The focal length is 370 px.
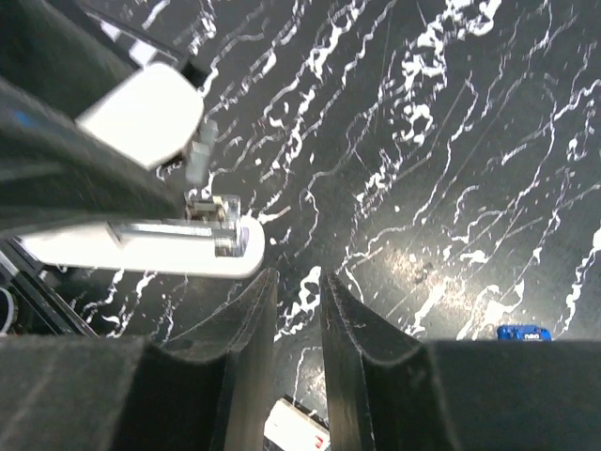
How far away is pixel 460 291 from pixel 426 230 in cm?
6.1

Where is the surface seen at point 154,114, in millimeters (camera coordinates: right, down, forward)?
(-43, -34, 107)

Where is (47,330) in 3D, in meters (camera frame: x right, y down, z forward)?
(-0.290, 0.116, 0.417)

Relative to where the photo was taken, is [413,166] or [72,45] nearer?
[72,45]

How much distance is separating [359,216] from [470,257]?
0.11m

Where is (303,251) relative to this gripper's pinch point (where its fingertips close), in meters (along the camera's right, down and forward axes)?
(0.004, 0.002, 0.216)

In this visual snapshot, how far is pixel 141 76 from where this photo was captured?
0.11 metres

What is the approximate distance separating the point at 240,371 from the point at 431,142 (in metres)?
0.34

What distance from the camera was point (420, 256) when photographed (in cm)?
33.6

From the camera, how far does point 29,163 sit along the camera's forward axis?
100 millimetres

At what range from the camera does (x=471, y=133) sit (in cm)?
34.9

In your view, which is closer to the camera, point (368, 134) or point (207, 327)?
point (207, 327)

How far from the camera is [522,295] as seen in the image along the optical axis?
12.11 inches

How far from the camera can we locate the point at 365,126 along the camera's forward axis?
37.8 centimetres

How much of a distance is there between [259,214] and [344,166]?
10.0 cm

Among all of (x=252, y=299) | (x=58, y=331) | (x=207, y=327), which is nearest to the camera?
(x=207, y=327)

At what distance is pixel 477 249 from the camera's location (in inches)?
12.78

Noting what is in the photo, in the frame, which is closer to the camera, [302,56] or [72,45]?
[72,45]

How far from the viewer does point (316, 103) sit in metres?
0.40

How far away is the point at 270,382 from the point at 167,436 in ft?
1.07

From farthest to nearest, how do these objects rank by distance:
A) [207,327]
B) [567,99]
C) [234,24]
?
[234,24]
[567,99]
[207,327]

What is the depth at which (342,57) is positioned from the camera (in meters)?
0.40

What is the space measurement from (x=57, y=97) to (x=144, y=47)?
1.271 feet

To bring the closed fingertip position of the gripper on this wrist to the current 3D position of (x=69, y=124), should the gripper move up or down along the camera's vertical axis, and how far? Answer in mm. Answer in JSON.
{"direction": "up", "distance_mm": 48}

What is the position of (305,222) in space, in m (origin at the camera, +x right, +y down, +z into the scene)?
(0.005, -0.007, 0.371)

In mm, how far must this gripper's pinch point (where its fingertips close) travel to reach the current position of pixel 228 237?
34

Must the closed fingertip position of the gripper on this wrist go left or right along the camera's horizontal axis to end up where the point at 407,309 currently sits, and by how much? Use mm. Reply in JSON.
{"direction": "right", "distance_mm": 96}
